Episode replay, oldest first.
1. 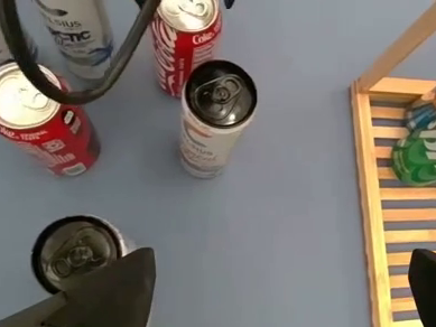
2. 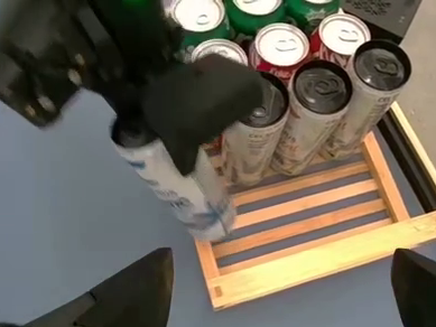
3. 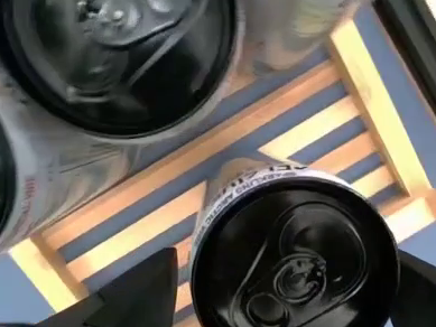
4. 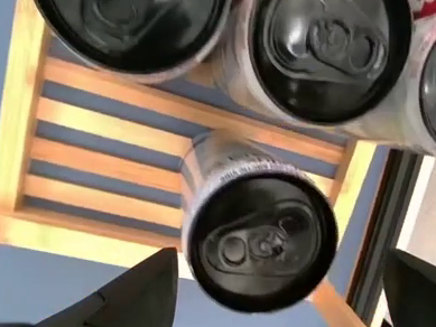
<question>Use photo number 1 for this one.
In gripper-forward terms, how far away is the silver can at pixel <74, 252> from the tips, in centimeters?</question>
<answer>10.7 cm</answer>
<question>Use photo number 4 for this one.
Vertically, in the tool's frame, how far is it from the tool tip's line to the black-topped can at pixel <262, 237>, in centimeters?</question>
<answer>Up: 0.3 cm</answer>
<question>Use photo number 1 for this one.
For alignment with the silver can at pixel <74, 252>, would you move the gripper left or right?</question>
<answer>Left</answer>
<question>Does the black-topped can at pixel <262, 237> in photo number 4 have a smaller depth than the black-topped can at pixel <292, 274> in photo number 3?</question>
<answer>No</answer>
